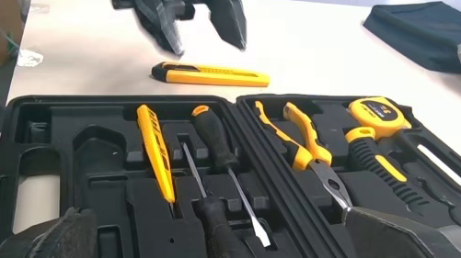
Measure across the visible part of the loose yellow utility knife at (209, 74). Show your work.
Real span ≈ 14.4 cm
Endpoints: (152, 71), (269, 79)
Span in pixels = √((269 − 152)² + (79 − 71)²) = 117 px
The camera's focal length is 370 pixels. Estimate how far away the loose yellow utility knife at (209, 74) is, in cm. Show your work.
Depth = focal length × real span ÷ span in pixels = 370 × 14.4 ÷ 117 = 45.5 cm
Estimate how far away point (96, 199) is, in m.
0.244
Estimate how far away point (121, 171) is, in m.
0.271
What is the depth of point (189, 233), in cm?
22.2
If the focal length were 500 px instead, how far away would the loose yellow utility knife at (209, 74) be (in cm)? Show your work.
Depth = focal length × real span ÷ span in pixels = 500 × 14.4 ÷ 117 = 61.5 cm
